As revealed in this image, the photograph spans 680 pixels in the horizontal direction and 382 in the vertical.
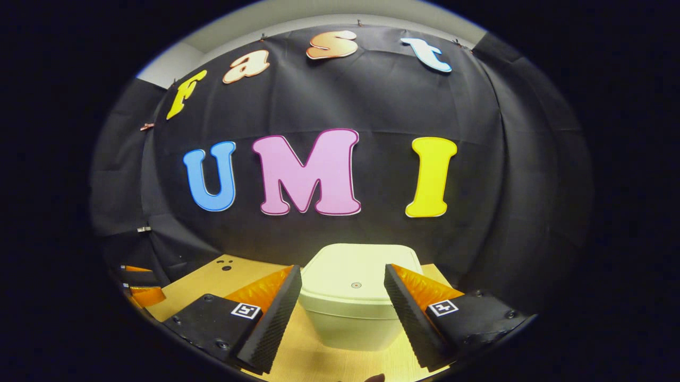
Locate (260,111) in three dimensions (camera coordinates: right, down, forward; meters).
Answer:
(-0.273, -0.329, 0.465)

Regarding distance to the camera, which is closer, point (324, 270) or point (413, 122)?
point (324, 270)

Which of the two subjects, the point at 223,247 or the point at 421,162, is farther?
the point at 223,247

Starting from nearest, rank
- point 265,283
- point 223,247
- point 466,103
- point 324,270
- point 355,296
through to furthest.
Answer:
point 265,283, point 355,296, point 324,270, point 466,103, point 223,247

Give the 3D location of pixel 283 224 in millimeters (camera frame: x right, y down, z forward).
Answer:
(-201, 110, 579)

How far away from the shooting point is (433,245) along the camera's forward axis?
55.9 cm

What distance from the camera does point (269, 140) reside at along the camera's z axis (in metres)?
0.486

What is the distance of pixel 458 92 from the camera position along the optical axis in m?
0.378

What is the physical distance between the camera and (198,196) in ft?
1.750

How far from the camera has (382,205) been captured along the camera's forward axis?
1.718 ft

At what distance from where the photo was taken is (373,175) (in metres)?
0.495

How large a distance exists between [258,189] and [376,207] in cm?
40.1

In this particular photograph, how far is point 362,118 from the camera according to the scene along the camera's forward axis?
1.472 ft

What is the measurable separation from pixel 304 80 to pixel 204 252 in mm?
1003

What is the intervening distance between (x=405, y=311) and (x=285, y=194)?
1.698 feet

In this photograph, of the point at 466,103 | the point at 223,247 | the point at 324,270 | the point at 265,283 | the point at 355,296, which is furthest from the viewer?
the point at 223,247

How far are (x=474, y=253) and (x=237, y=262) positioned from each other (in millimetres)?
1119

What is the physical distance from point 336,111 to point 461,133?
41.7cm

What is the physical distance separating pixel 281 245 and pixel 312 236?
0.148 meters

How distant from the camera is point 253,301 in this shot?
0.075m

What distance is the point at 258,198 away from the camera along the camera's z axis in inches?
21.74

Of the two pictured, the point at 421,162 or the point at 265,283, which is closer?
the point at 265,283

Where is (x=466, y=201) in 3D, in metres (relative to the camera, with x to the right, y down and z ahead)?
(0.446, 0.018, 0.487)
